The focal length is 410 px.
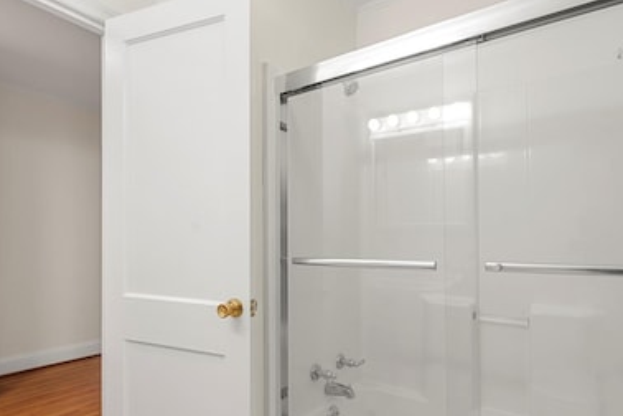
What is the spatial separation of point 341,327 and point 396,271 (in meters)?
0.36

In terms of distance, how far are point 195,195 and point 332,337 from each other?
2.77 ft

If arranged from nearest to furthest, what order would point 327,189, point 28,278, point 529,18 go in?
point 529,18 → point 327,189 → point 28,278

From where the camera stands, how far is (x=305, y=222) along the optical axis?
1.75 metres

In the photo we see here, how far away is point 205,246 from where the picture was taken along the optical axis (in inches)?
58.5

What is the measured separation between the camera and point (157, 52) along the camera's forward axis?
168 cm

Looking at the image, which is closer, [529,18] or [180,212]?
[529,18]

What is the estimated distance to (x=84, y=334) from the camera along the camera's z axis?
3.95 metres

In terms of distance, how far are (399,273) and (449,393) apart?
0.52m

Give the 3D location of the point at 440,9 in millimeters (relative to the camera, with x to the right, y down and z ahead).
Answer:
(660, -976, 2146)

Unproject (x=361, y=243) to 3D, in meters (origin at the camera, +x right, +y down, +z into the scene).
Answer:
(0.23, 0.17, 1.79)

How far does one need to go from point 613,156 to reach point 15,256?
4.21m

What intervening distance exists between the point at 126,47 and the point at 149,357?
1.24m

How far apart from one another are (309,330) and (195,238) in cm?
62

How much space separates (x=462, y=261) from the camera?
1.46 m

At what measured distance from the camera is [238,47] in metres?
1.49

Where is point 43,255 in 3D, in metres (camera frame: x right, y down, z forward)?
(-2.36, 0.45, 3.73)

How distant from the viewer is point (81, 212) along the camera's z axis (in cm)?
404

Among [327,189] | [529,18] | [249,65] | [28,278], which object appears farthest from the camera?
[28,278]

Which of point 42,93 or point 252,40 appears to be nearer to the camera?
point 252,40

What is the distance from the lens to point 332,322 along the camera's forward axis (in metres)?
1.76

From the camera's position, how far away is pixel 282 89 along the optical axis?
1.75 meters

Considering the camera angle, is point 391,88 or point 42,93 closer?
point 391,88
